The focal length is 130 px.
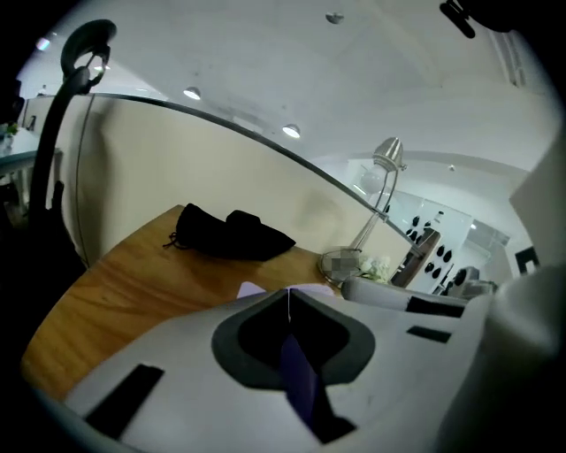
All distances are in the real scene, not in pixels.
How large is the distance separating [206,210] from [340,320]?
415mm

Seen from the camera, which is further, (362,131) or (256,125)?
(256,125)

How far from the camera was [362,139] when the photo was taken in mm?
2156

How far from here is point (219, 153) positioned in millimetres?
317

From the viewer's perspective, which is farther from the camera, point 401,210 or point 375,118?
point 401,210

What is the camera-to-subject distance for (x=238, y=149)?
325 millimetres

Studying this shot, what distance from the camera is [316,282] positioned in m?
0.329

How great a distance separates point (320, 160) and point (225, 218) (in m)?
4.108

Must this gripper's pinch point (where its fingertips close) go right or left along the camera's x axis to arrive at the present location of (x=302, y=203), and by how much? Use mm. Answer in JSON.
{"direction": "right", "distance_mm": 46}

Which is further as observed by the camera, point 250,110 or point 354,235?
point 250,110

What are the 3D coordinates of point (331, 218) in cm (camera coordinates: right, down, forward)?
(16.2, -2.4, 46.4)

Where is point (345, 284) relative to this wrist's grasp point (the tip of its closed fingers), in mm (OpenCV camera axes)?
(48, 3, 5)

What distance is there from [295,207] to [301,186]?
6.9 centimetres

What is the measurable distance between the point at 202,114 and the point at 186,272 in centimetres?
40.6

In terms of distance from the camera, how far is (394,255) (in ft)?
2.148

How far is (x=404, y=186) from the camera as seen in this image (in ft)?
9.490

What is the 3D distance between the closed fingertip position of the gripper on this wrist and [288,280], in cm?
19.8

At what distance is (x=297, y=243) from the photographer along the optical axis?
472mm

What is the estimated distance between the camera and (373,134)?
6.281ft

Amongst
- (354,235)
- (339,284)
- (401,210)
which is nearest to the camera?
(339,284)

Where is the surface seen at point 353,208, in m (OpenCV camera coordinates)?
(0.254, -0.062, 0.471)

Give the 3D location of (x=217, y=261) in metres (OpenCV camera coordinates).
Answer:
(-0.134, 0.071, 0.237)

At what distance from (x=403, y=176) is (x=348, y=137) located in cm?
202.5

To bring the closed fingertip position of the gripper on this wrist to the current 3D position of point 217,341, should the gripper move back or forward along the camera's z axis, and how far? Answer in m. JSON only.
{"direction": "back", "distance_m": 0.069}

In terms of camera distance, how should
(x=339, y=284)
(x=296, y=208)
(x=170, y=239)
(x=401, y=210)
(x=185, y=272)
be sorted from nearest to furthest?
1. (x=185, y=272)
2. (x=170, y=239)
3. (x=339, y=284)
4. (x=296, y=208)
5. (x=401, y=210)

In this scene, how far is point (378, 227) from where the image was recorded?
535 millimetres

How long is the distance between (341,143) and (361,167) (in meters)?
0.919
